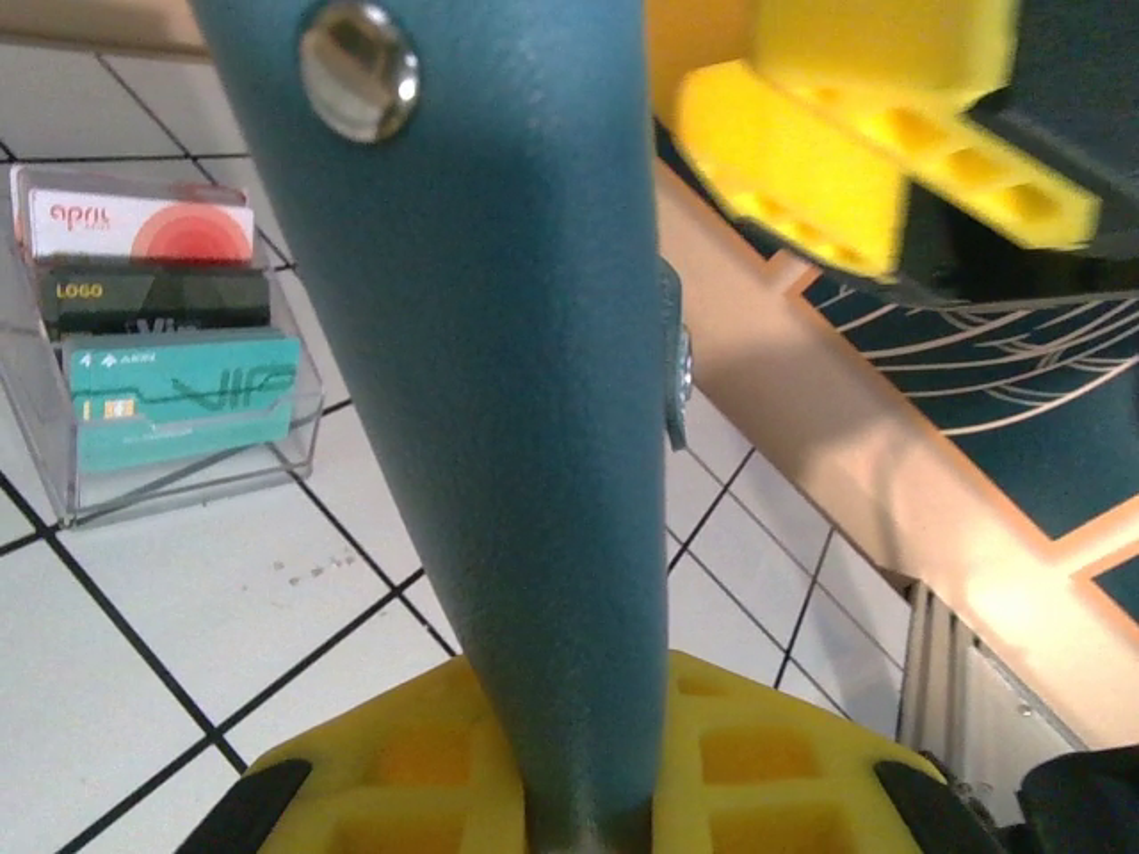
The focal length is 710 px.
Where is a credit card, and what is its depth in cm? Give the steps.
Pixel: (207, 392)
Edges: (74, 406), (294, 393)
Size in pixels = sqrt((294 - 74)^2 + (406 - 393)^2) = 220 px
Actual size ≈ 8.9 cm
Distance from the camera = focal length * actual size / size in pixels = 710 * 8.9 / 220 = 28.7 cm
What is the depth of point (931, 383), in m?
0.613
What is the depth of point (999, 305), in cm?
16.0
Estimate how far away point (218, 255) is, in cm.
31.9
